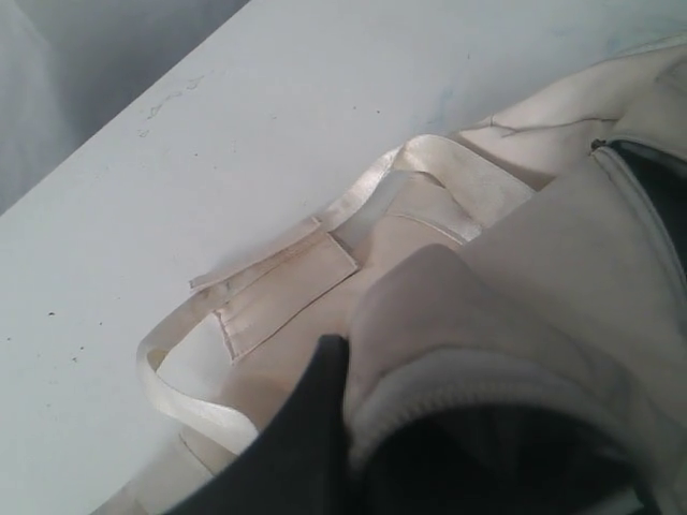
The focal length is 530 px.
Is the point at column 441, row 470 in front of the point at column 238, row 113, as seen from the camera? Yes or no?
Yes.
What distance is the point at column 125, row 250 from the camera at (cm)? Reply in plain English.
Maybe 43 cm.
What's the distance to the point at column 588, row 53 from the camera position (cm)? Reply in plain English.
Close to 50 cm.
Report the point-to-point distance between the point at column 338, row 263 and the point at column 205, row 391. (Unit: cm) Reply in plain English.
That's roughly 12 cm.
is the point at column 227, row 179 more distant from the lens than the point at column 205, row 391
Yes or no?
Yes.
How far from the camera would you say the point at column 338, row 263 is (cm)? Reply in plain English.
Estimated at 38 cm.
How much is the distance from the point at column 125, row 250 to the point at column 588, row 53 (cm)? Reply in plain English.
Roughly 45 cm.
